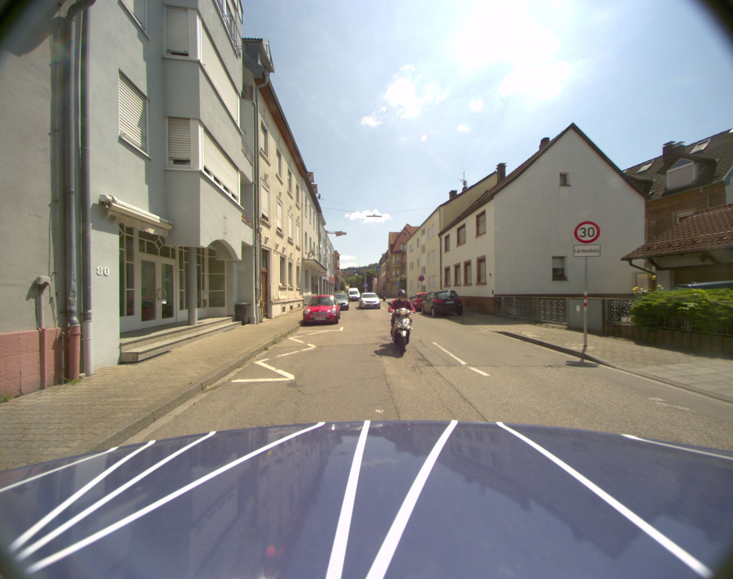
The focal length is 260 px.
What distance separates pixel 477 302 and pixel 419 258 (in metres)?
18.0

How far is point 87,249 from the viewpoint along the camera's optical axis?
4.47 metres

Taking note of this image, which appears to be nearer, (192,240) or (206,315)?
(192,240)

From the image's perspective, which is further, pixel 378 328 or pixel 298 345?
pixel 378 328

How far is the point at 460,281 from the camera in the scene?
19865 millimetres

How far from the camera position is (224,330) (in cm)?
907

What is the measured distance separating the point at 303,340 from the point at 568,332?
921cm

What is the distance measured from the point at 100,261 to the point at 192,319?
3369 millimetres

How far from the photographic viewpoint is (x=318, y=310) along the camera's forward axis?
12.3m

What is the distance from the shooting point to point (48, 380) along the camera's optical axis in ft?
12.6

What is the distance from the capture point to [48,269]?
3911 millimetres

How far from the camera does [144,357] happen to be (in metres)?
5.28

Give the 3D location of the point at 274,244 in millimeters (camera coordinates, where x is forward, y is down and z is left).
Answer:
(14265, -2651, 5175)

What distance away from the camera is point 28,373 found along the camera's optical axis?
3633 mm

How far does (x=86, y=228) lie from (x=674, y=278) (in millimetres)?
21209

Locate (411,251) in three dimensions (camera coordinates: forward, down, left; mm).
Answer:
(40640, -6479, -6824)

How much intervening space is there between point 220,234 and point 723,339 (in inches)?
500

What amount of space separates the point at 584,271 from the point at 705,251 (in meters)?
5.36

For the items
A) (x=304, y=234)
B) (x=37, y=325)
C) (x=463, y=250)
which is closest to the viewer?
(x=37, y=325)

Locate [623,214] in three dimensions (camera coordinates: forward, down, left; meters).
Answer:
(15.68, -4.75, -15.57)

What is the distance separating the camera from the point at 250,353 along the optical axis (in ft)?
22.2

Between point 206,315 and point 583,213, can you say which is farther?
point 583,213

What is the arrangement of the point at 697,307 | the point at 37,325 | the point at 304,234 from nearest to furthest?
the point at 37,325 → the point at 697,307 → the point at 304,234
